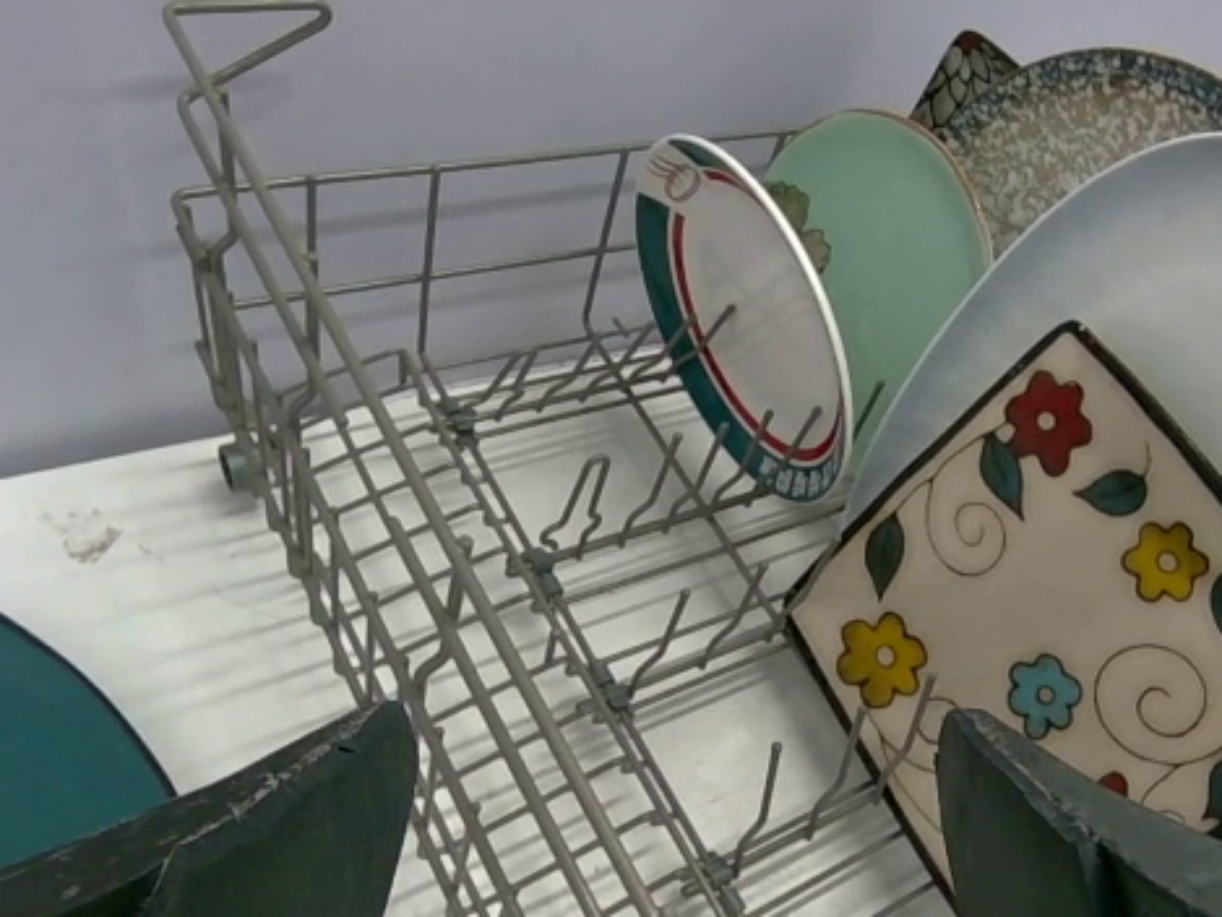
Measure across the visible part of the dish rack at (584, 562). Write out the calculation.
Real size ~ 25.4 cm
Endpoints: (339, 670), (759, 485)
Apparent size = sqrt((759 - 339)**2 + (670 - 485)**2) = 459 px
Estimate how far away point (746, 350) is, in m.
0.58
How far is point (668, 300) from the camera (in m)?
0.61
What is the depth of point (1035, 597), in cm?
45.9
